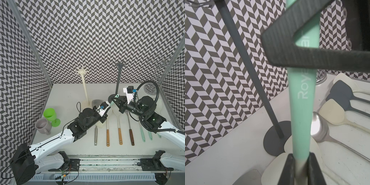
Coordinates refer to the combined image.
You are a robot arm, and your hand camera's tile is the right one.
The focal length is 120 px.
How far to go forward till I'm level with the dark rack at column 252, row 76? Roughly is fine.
About 23 centimeters
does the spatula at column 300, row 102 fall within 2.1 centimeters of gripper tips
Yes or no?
No
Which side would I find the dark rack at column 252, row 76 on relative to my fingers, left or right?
Left
